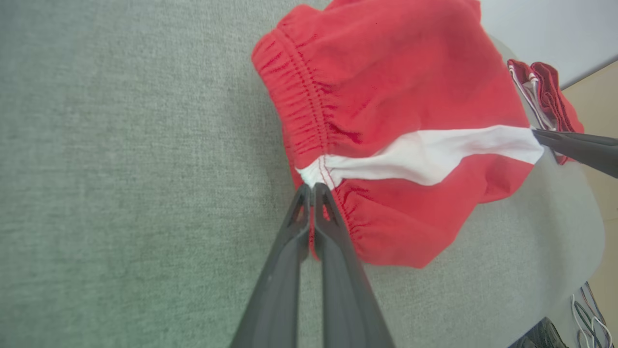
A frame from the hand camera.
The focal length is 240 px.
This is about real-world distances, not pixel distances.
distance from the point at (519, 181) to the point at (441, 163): 10.6 centimeters
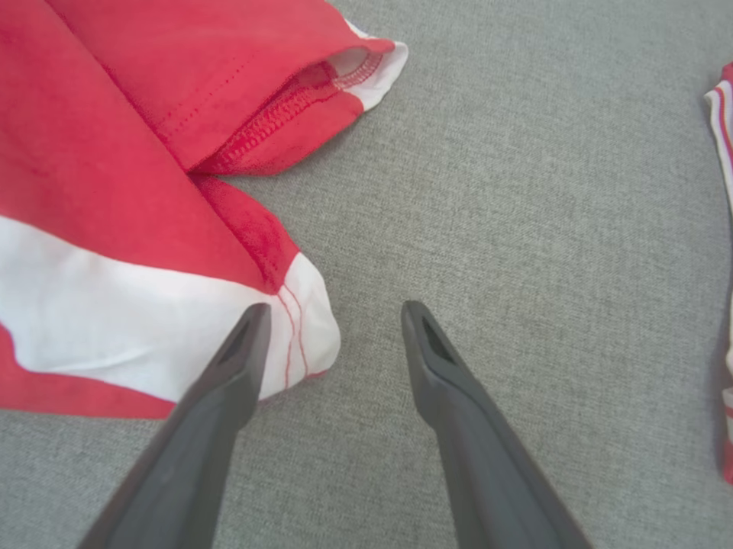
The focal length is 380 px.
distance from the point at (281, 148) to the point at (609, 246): 13.2 centimeters
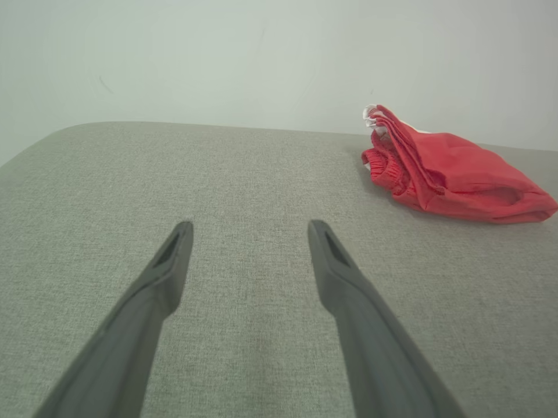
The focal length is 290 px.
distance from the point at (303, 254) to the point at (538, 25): 71.2 centimeters
